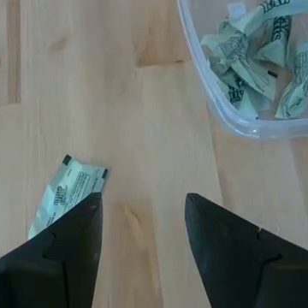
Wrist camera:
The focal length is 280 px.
How far must I translate sideways so my jaws align with the flat sachet @ column 67, row 192 (m)? -> 0.044 m left
How far forward must the end effector still travel before its fingertips draw even with the flat sachet @ column 67, row 192 (m)? -> 0.064 m
